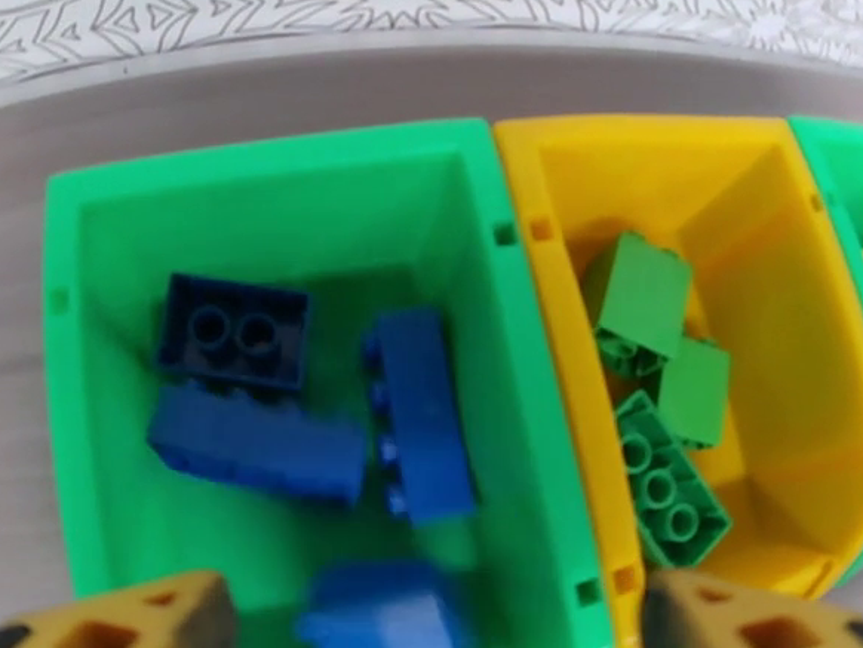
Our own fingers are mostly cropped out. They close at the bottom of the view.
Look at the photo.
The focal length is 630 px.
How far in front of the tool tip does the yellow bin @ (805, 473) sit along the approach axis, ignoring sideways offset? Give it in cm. 8.3
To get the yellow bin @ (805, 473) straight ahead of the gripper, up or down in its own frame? down
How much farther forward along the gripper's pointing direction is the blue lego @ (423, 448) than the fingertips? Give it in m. 0.079
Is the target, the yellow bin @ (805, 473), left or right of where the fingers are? right
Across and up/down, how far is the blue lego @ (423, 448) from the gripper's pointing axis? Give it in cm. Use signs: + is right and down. [-0.2, 3.2]
